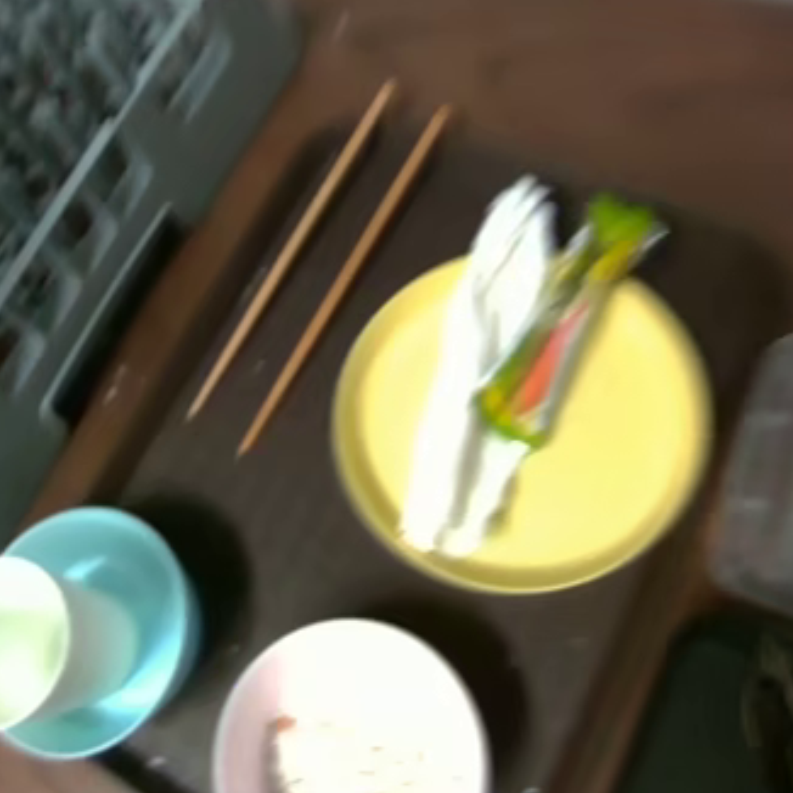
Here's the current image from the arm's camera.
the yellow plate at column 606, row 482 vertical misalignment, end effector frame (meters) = down by 0.13
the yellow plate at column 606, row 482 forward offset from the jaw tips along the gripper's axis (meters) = 0.27
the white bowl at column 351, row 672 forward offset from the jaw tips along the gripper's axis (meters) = 0.22
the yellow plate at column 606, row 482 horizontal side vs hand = right
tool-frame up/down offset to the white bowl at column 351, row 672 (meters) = down by 0.20
